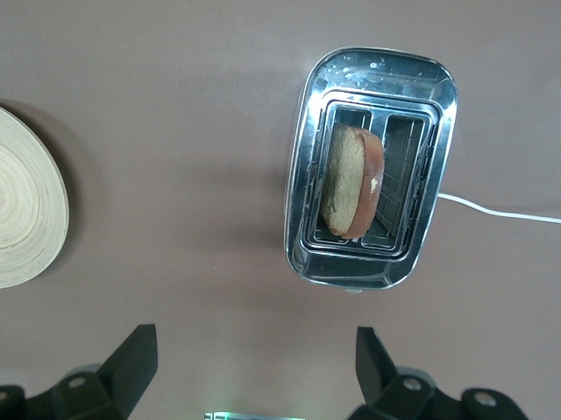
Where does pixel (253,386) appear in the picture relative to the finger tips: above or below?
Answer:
below
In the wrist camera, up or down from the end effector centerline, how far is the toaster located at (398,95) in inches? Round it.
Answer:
up by 6 inches
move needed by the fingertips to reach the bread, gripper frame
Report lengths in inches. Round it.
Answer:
right by 3 inches; up by 3 inches; forward by 6 inches
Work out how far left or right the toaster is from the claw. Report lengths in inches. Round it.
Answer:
right by 5 inches
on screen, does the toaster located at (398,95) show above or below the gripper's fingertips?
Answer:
above
